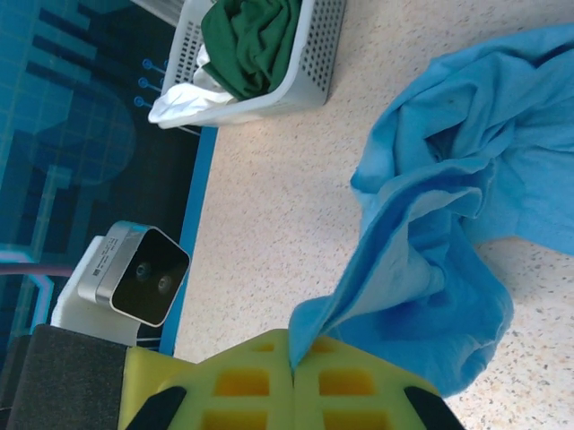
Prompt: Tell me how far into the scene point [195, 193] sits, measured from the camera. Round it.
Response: 71 centimeters.

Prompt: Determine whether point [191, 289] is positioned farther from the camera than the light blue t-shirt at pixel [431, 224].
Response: Yep.

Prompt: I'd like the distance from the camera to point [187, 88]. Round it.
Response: 53 centimeters.

